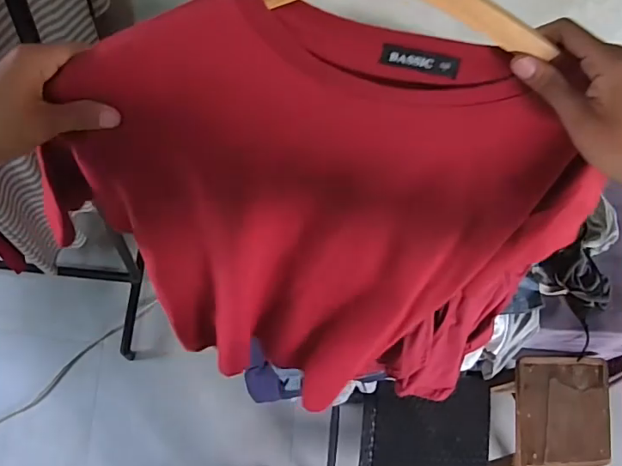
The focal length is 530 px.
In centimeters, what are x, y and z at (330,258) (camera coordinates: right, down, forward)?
(2.0, 2.6, 54.0)

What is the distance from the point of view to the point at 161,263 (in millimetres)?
521

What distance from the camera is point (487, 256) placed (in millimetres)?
497

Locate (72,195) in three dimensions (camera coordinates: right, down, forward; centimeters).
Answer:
(-23.5, -3.9, 48.4)

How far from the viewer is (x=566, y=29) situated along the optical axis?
0.291 m

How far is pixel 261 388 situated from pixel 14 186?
1.929 feet

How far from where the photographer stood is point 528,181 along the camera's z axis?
0.406 m

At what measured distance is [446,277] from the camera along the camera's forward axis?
536 mm

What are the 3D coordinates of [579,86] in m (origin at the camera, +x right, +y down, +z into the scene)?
(0.174, -0.095, 0.301)

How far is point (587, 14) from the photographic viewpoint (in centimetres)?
89.6

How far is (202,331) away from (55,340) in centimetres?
96.4

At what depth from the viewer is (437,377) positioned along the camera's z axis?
0.905 meters

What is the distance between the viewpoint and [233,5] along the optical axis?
0.918ft

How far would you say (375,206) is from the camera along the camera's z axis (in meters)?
0.458
